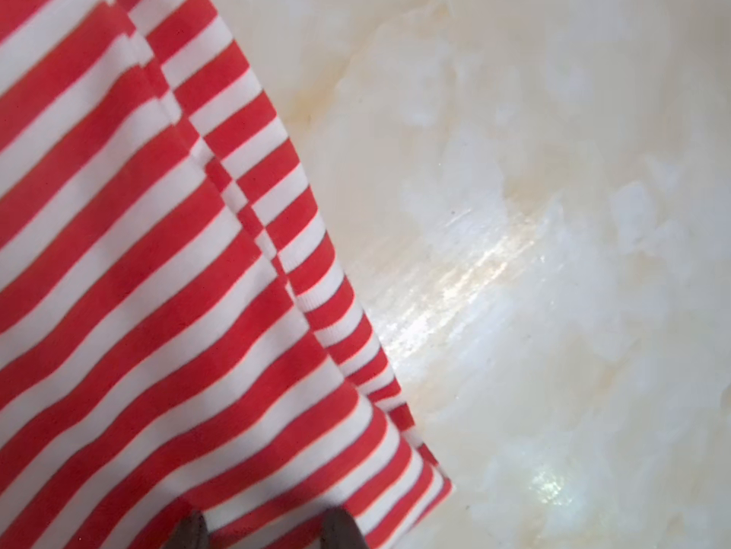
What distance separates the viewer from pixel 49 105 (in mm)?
66

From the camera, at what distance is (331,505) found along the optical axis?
9.8 cm

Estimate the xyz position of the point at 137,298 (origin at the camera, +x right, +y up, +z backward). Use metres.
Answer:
(-0.038, -0.004, -0.078)

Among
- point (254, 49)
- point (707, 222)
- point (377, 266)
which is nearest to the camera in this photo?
point (254, 49)

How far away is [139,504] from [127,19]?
76 millimetres

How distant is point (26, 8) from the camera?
0.06 m

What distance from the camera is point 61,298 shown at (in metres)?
0.07

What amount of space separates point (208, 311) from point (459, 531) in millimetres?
95

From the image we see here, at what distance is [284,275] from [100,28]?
0.05 m

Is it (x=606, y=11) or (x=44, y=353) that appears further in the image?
(x=606, y=11)

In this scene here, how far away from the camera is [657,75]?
0.14 metres

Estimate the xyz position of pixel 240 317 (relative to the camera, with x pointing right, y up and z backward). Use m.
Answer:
(-0.022, -0.007, -0.085)

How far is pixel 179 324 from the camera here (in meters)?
0.08

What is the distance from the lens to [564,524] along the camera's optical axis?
158mm

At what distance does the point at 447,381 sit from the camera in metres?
0.13

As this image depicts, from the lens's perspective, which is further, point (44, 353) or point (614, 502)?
point (614, 502)

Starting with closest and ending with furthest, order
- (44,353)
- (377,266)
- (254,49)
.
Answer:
(44,353), (254,49), (377,266)

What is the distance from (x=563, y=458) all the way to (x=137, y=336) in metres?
0.12

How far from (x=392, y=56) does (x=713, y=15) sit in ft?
0.28

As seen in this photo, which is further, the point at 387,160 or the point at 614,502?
the point at 614,502

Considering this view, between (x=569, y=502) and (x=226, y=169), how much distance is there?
5.12 inches

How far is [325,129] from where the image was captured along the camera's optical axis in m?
0.10

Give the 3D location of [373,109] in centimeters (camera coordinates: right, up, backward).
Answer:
(0.1, 3.2, -10.7)
